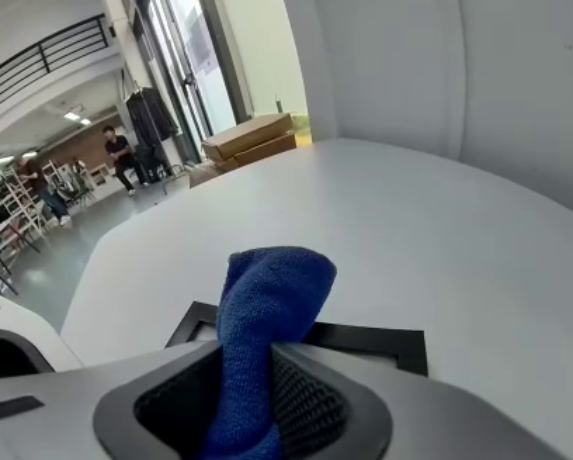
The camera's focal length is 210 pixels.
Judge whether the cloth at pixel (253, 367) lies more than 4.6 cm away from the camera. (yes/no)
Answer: yes
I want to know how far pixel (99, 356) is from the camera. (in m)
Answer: approx. 0.115 m
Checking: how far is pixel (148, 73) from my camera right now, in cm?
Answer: approx. 254.4 cm
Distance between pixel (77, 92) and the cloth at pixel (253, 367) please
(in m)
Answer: approx. 5.499 m
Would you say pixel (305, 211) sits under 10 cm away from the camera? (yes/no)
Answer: no
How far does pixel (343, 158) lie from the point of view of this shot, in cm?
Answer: approx. 38.5 cm
